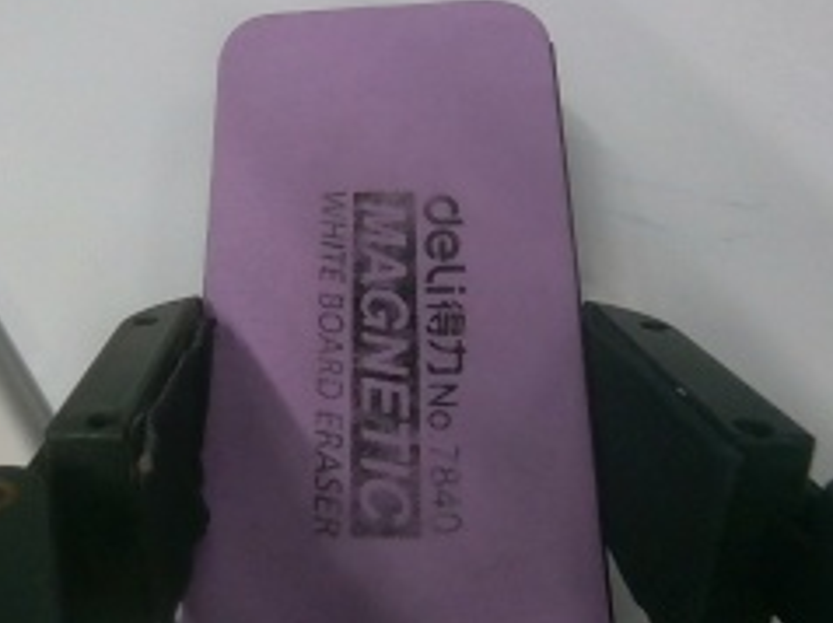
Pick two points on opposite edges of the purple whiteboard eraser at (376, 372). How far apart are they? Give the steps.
Actual size ≈ 4.2 cm
Opposite edges: (215, 372), (582, 372)
Size in the image = 582 - 215 = 367 px
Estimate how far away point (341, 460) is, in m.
0.084
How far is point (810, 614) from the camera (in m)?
0.064
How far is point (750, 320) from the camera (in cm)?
12.3
